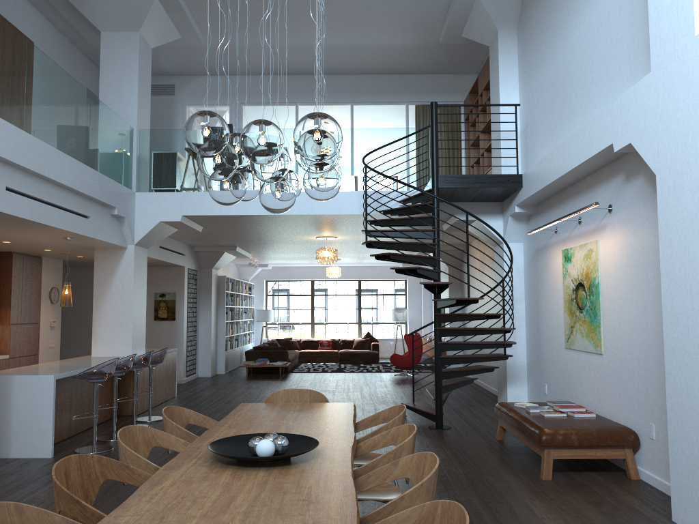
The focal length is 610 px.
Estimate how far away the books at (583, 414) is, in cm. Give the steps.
Edges: (567, 414), (596, 414)
Real size ≈ 29.4 cm
Size in the image = 596 - 567 = 29 px
Distance from the camera = focal length × real size / size in the image = 610 × 29.4 / 29 = 618.4 cm
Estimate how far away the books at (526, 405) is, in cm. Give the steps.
Edges: (514, 405), (537, 404)
Real size ≈ 25.8 cm
Size in the image = √((537 - 514)² + (405 - 404)²) = 23 px
Distance from the camera = focal length × real size / size in the image = 610 × 25.8 / 23 = 684.3 cm
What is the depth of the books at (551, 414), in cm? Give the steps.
Edges: (539, 413), (566, 414)
Real size ≈ 27.5 cm
Size in the image = √((566 - 539)² + (414 - 413)²) = 27 px
Distance from the camera = focal length × real size / size in the image = 610 × 27.5 / 27 = 621.3 cm
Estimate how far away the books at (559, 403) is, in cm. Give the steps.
Edges: (546, 403), (574, 403)
Real size ≈ 31.0 cm
Size in the image = 574 - 546 = 28 px
Distance from the camera = focal length × real size / size in the image = 610 × 31.0 / 28 = 675.4 cm
